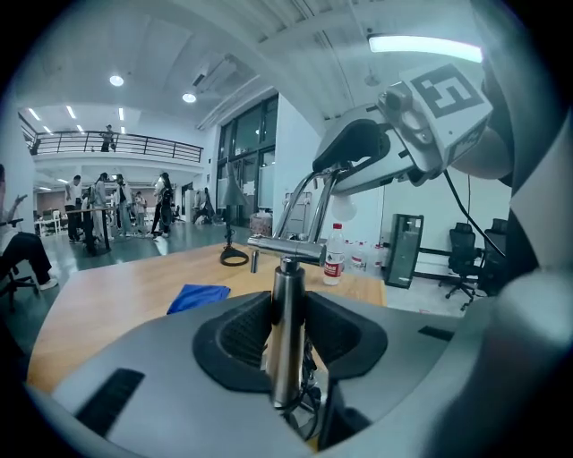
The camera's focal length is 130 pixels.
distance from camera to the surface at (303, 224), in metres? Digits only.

2.82

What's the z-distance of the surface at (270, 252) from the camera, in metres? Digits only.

0.10

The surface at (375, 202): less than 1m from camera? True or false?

false

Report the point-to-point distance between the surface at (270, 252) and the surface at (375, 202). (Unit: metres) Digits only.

2.64

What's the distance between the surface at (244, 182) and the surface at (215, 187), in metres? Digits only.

1.62

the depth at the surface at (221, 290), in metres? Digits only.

0.38

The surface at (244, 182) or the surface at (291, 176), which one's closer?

surface at (291, 176)

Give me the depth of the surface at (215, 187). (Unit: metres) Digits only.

4.87

